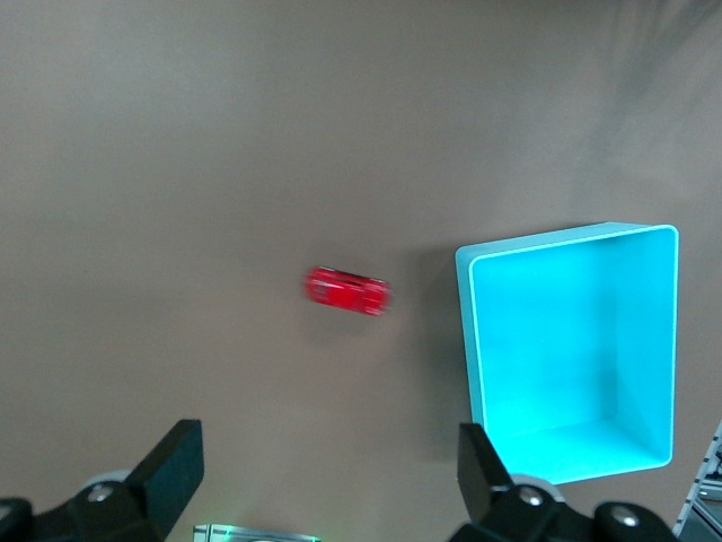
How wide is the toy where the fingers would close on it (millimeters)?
roughly 46 millimeters
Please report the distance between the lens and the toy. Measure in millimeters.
The toy sits about 565 millimeters away.
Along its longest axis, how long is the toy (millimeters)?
116 millimeters or so.
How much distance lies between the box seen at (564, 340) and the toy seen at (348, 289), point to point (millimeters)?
It comes to 324 millimeters.
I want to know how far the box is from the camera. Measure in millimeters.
625 millimeters from the camera.
